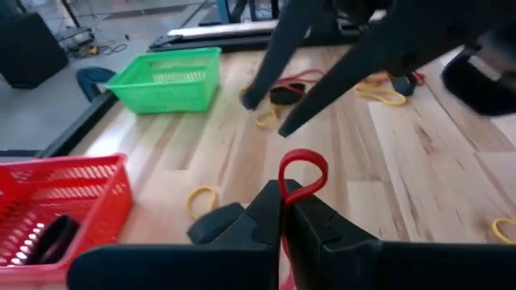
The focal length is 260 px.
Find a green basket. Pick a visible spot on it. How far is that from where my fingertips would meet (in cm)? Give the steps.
Where the fingertips would meet: at (283, 192), depth: about 11.0 cm
Green basket: at (172, 75), depth: about 46.3 cm
Ahead = object depth - fingertip depth = 46.3 - 11.0 = 35.3 cm
Right of the fingertips: about -16.4 cm
Down from the fingertips: about -14.7 cm
Straight-line distance = sqrt(ahead^2 + right^2 + down^2) = sqrt(35.3^2 + (-16.4)^2 + (-14.7)^2) = 41.6 cm
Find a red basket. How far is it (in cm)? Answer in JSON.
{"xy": [76, 186], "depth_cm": 27.7}
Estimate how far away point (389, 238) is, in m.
0.218
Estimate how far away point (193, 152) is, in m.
0.331
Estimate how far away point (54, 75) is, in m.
2.894
